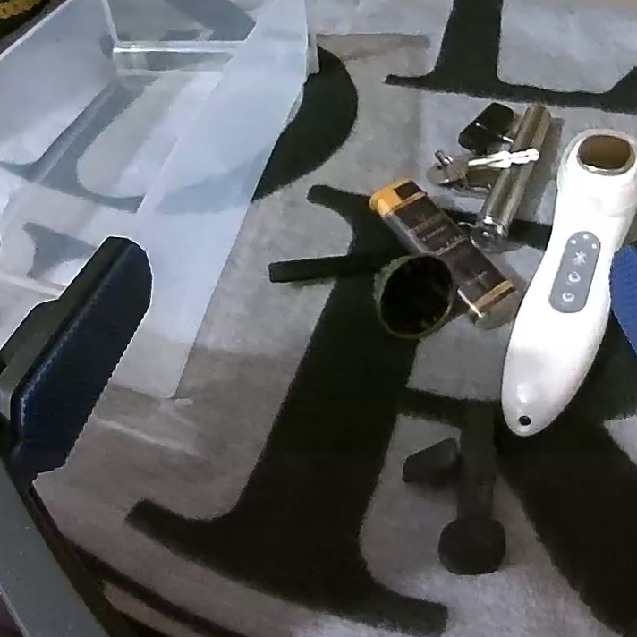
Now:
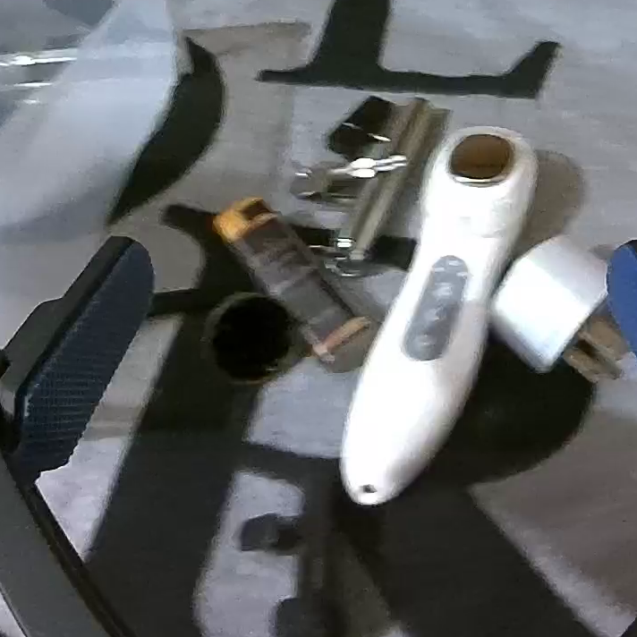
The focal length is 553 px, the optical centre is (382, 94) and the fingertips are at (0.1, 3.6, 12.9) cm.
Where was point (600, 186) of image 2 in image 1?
out of view
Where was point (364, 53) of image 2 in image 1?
[482, 65]
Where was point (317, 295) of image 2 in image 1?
[470, 261]
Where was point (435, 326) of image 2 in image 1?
[575, 286]
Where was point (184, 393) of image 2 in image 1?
[344, 346]
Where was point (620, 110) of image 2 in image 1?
out of view
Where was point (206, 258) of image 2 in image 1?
[353, 232]
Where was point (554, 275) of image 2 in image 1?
out of view
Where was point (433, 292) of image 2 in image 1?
[571, 259]
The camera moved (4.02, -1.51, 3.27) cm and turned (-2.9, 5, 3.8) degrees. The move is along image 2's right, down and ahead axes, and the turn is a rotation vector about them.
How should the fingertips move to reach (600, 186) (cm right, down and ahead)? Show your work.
Same point in image 1: out of view, so can't triangulate
Estimated depth ≈ 21.0 cm
Right of the camera ≈ 8.9 cm
Down from the camera ≈ 3.8 cm
Offset = (right, down, depth) − fingertips = (8.9, 3.8, 21.0) − (0.1, 3.6, 12.9) = (8.8, 0.2, 8.1) cm
Is that point where the fingertips would close? no
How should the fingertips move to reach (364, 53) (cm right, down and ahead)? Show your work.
Same point in image 1: (482, 65)
Lens distortion: small
Corrected for the turn = (482, 65) rotated by (2.9, -5, -3.8) degrees = (430, 32)
Disparity in x = 430 − 364 = 66 px
Pixels from centre = 430 − 382 = 48 px
Depth = (focal length × move right − pixels from centre × move ahead) ÷ disparity = (553 × 4.02 − 48 × 3.27) ÷ 66 = (2223.06 − 156.96) ÷ 66 = 2066.1 ÷ 66 = 31.3 cm
Right of the camera = (x − centre x) × depth ÷ focal length = (364 − 382) × 31.3 ÷ 553 = -1.0 cm
Down from the camera = (y − centre y) × depth ÷ focal length = (53 − 94) × 31.3 ÷ 553 = -2.3 cm
Offset = (right, down, depth) − fingertips = (-1.0, -2.3, 31.3) − (0.1, 3.6, 12.9) = (-1.1, -5.9, 18.4) cm
Is that point where the fingertips would close? no
